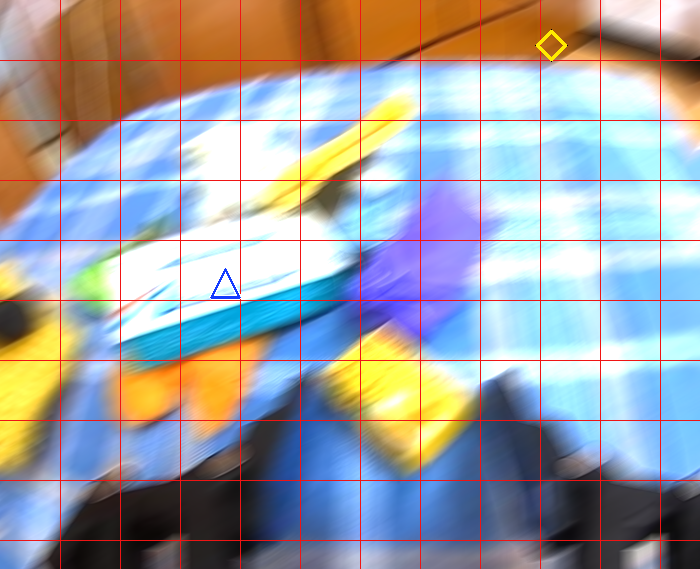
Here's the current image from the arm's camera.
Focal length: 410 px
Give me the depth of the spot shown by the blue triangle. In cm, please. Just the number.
14.3
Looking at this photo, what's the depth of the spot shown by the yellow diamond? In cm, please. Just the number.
131.3
